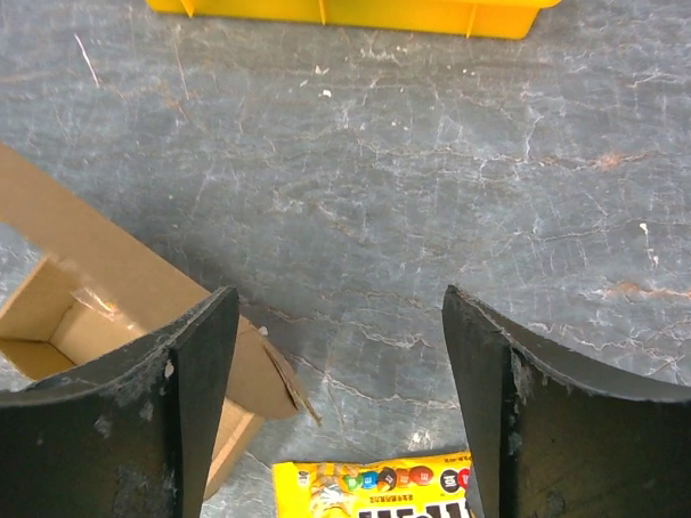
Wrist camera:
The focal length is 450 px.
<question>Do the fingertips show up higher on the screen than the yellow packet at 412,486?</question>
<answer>yes</answer>
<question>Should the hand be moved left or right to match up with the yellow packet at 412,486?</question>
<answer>right</answer>
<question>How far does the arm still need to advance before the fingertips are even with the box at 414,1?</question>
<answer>11.4 inches</answer>
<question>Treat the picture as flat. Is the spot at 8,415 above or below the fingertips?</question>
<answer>below</answer>
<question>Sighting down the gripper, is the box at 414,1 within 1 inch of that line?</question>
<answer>no</answer>
